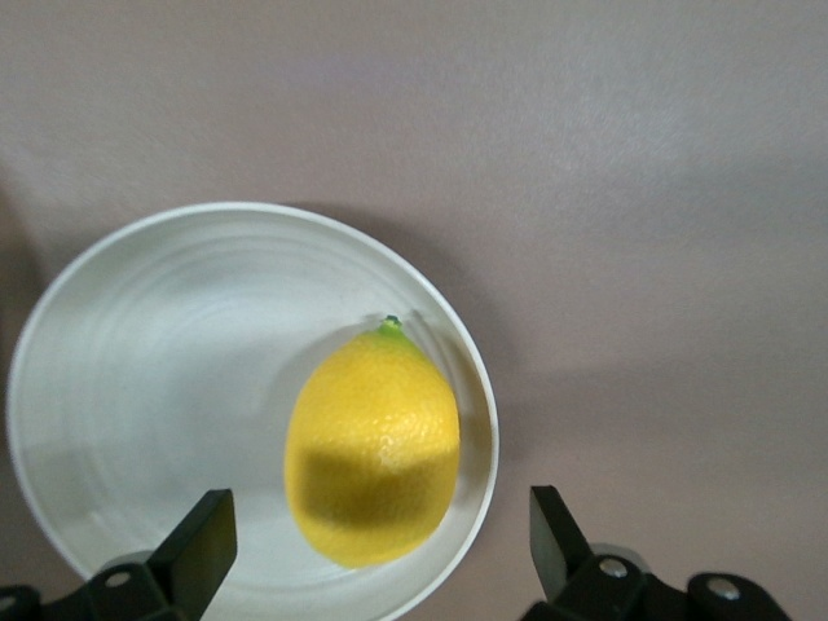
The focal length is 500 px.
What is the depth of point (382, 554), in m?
0.178
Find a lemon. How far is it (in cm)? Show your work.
Position in the image: (371, 449)
Opposite edges: (291, 512), (452, 392)
Size in pixels = √((452 - 291)² + (512 - 392)²) = 201 px
Actual size ≈ 7.3 cm
Depth = focal length · actual size / size in pixels = 500 · 7.3 / 201 = 18.2 cm
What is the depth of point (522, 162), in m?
0.211
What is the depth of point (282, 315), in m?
0.221
